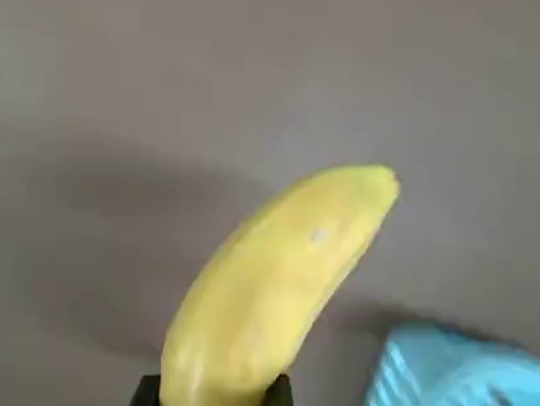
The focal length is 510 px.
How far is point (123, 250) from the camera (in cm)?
43.8
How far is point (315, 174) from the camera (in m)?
0.17
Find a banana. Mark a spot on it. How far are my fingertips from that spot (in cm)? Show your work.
Where the fingertips would meet: at (218, 396), depth ≈ 15.6 cm
Banana: at (242, 321), depth ≈ 13.7 cm
Forward = object depth - fingertip depth = 13.7 - 15.6 = -1.9 cm
Right of the fingertips ≈ 0.8 cm
Down from the fingertips ≈ -2.7 cm
Total distance = sqrt(forward^2 + right^2 + down^2) = sqrt((-1.9)^2 + 0.8^2 + (-2.7)^2) = 3.4 cm
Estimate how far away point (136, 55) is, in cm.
42.3
